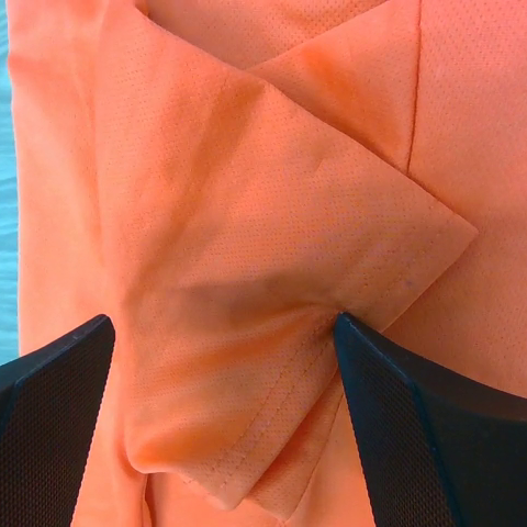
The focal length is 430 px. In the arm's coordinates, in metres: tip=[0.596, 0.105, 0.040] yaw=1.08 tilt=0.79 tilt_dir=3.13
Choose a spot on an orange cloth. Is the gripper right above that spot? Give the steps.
Orange cloth: at (247, 170)
Spot straight below the gripper: (224, 320)
Error right in the picture: about 0.008 m
Error up in the picture: about 0.051 m
Picture right, in the arm's axes = (cos(yaw), sin(yaw)) = (cos(1.08), sin(1.08)) = (0.471, 0.882)
Picture up, in the arm's axes = (-sin(yaw), cos(yaw)) = (-0.882, 0.471)
Move = error right * picture right + error up * picture up = 0.008 * (0.471, 0.882) + 0.051 * (-0.882, 0.471) = (-0.041, 0.031) m
Target = tip + move = (0.596, 0.105) + (-0.041, 0.031) = (0.555, 0.136) m
Distance to move = sqrt((-0.041)^2 + 0.031^2) = 0.051 m
Lined up (within 0.02 m)? 0.051 >= 0.02, so no
